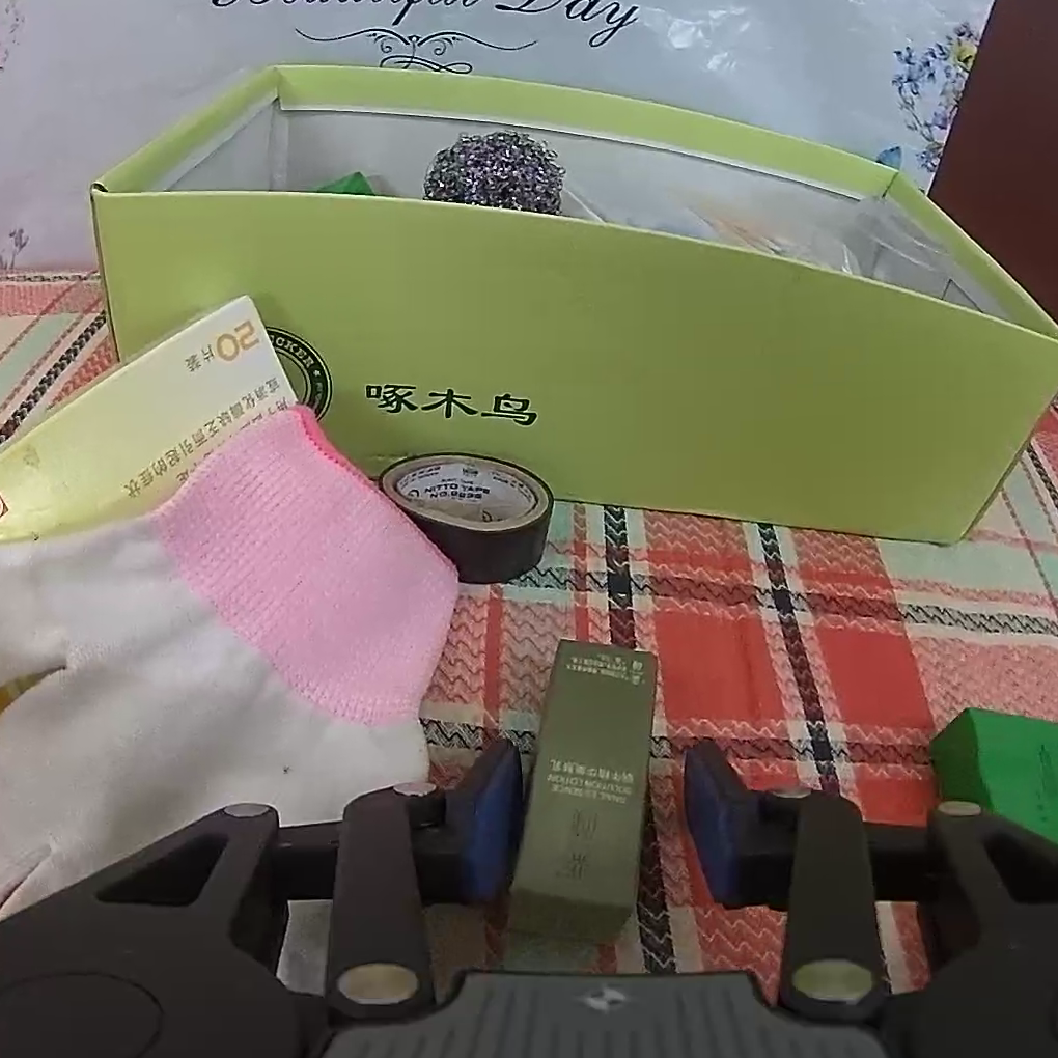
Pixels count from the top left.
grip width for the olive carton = 2 cm
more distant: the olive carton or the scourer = the scourer
